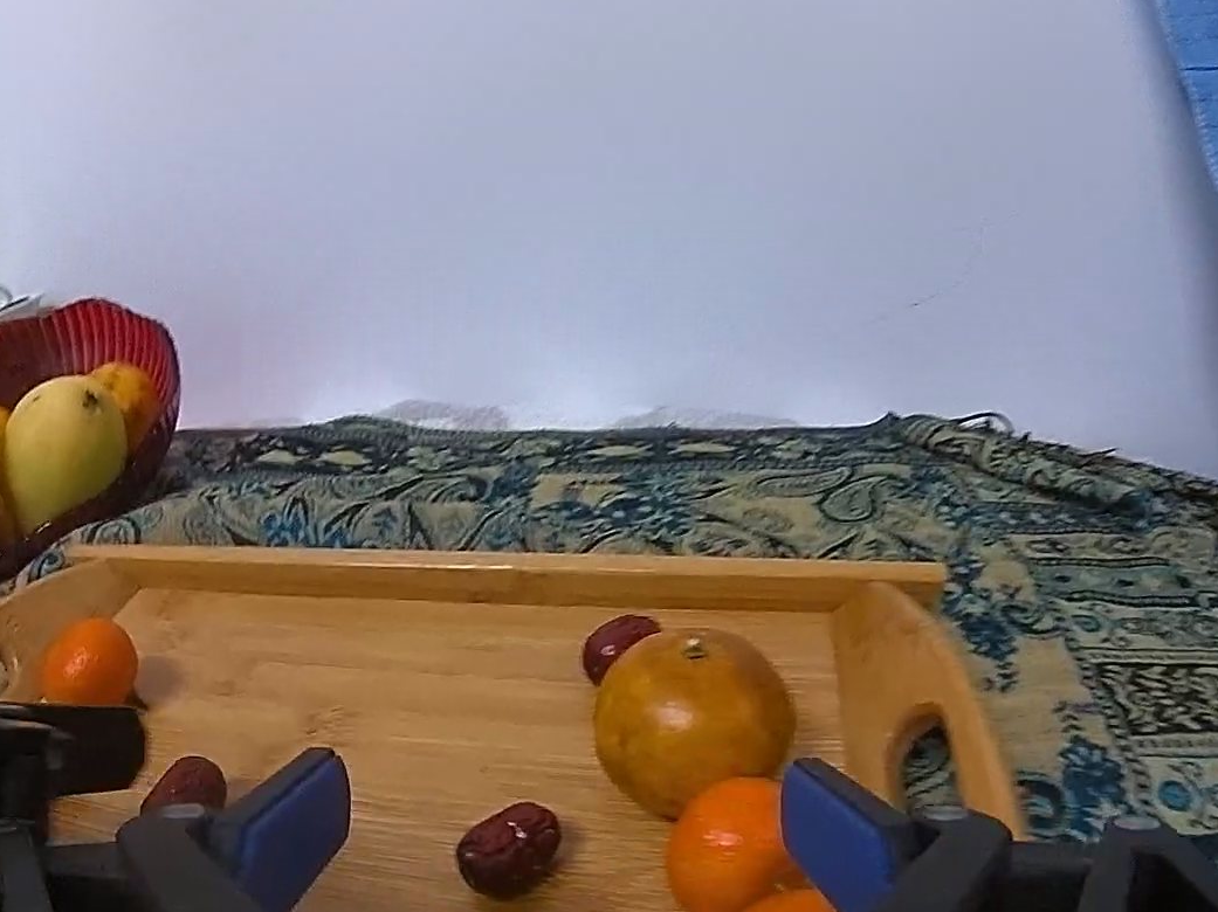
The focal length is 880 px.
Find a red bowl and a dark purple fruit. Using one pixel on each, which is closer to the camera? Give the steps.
Red bowl: pixel (74, 338), depth ≈ 52.9 cm
Dark purple fruit: pixel (503, 856), depth ≈ 21.1 cm
Depths: 21.1 < 52.9
Closer: dark purple fruit
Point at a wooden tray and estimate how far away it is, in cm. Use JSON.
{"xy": [438, 671], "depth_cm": 30.2}
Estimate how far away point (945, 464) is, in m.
0.460
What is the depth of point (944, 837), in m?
0.087
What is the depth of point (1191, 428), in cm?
53.2
